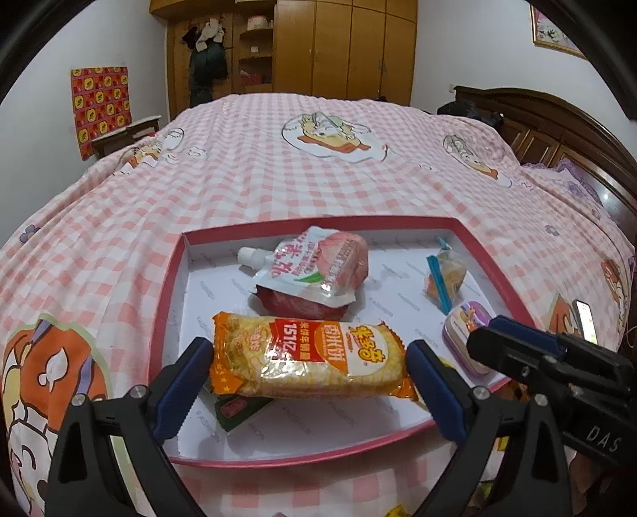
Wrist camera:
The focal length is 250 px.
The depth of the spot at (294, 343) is 4.0 in.
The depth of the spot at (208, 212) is 10.5 in.
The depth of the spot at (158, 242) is 8.5 in.
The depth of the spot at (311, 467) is 4.1 in.
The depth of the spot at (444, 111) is 44.1 in.
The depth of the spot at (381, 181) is 15.8 in.
